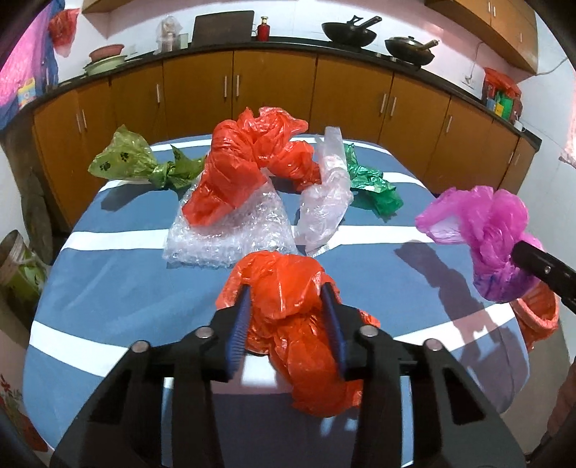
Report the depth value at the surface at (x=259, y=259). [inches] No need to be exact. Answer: Around 5 in.
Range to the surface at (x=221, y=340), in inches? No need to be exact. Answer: The camera is 3 in from the surface at (x=221, y=340).
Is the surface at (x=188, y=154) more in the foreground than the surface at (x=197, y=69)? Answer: yes
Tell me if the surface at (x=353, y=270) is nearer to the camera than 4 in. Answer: no
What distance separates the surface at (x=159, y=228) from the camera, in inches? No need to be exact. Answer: Roughly 8 in.
